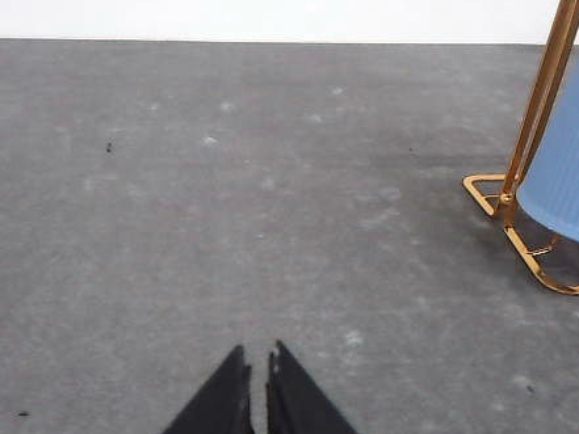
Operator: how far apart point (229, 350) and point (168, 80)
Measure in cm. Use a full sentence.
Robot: The Euclidean distance from point (229, 350) to point (168, 80) measures 36.8 cm.
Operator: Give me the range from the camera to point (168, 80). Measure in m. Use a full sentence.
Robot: Point (168, 80) sits 0.577 m from the camera.
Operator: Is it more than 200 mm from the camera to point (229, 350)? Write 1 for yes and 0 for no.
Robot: 1
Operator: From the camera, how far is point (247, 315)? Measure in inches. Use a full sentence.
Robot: From where the picture was taken, point (247, 315) is about 11.8 in away.
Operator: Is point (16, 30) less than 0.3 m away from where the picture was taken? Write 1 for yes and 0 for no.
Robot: 0
